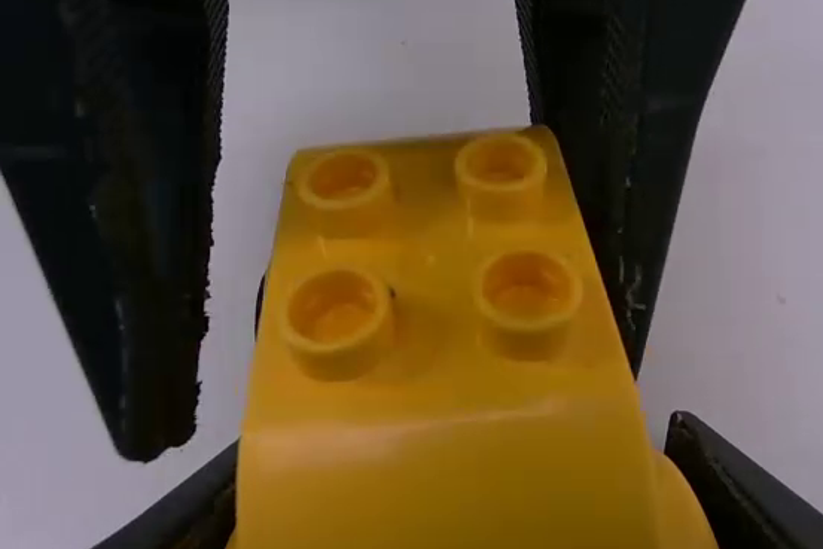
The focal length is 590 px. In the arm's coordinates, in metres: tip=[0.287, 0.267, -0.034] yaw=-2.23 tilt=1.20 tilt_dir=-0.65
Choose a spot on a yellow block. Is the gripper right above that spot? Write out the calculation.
Yellow block: pixel (444, 433)
Spot straight below the gripper: (482, 449)
Error right in the picture ≈ -0.003 m
Error up in the picture ≈ -0.016 m, ignoring height (the point only appears above the landing spot because of the viewpoint)
Picture right, in the arm's axes = (cos(yaw), sin(yaw)) = (cos(-2.23), sin(-2.23)) = (-0.612, -0.790)
Picture up, in the arm's axes = (-sin(yaw), cos(yaw)) = (0.790, -0.612)
Move = error right · picture right + error up · picture up = -0.003 · (-0.612, -0.790) + (-0.016) · (0.790, -0.612) = (-0.011, 0.012) m
Target = tip + move = (0.287, 0.267) + (-0.011, 0.012) = (0.276, 0.279) m
Length of the move = √((-0.011)² + 0.012²) = 0.016 m
Lined up (within 0.02 m)? 0.016 < 0.02, so yes
